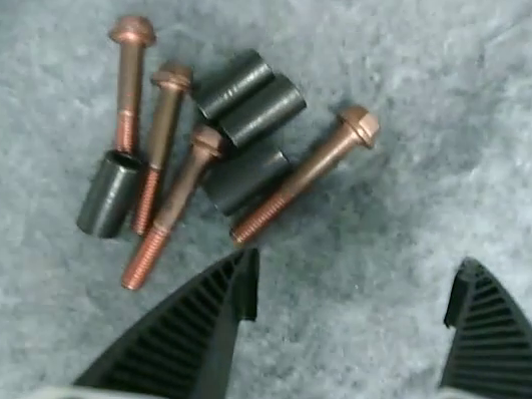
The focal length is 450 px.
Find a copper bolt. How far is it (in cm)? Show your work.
Location: (206, 141)
Opposite edges: (135, 289), (213, 129)
Span in the image = sqrt((213 - 135)**2 + (289 - 129)**2) = 178 px
Actual span ~ 7.1 cm
Depth = focal length * actual span / span in the image = 450 * 7.1 / 178 = 17.9 cm
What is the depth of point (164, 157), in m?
0.191
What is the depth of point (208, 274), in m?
0.112
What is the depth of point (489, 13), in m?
0.187
